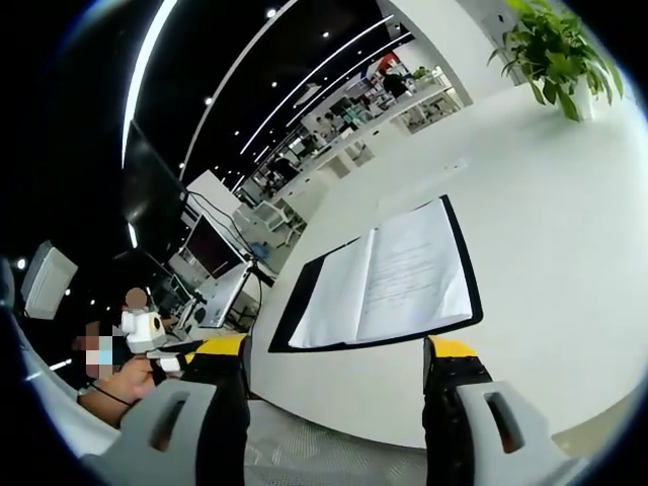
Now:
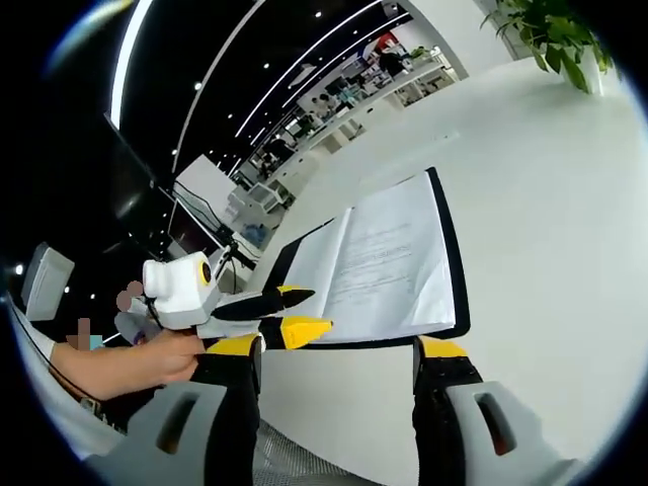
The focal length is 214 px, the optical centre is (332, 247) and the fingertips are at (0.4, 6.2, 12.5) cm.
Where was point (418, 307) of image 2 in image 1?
[444, 305]
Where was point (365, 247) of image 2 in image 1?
[393, 262]
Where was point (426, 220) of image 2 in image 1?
[444, 239]
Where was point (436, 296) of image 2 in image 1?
[457, 296]
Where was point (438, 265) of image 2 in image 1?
[457, 273]
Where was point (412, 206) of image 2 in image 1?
[431, 228]
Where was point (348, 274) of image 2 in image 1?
[381, 285]
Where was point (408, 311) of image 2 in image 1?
[436, 309]
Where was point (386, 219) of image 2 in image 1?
[409, 239]
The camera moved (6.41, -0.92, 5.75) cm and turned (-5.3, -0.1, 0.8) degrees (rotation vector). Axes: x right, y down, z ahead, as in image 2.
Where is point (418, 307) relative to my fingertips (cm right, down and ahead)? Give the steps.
Match in image 1: (444, 305)
Lens distortion: too large to triangulate
Estimated depth ~ 20.1 cm
Right of the camera ~ 8.7 cm
Down from the camera ~ 6.1 cm
Offset = (right, down, depth) - fingertips = (8.7, 6.1, 20.1) - (0.4, 6.2, 12.5) = (8.3, -0.1, 7.6) cm
Between the fingers? no
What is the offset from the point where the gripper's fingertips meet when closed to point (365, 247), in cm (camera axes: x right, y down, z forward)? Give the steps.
Match in image 1: (393, 262)
Lens distortion: too large to triangulate
Estimated depth ~ 33.7 cm
Right of the camera = (x - centre x) * depth / focal length = (365 - 332) * 33.7 / 214 = 5.2 cm
Down from the camera = (y - centre y) * depth / focal length = (247 - 247) * 33.7 / 214 = 0.0 cm
Offset = (right, down, depth) - fingertips = (5.2, 0.0, 33.7) - (0.4, 6.2, 12.5) = (4.8, -6.2, 21.2) cm
Between the fingers? no
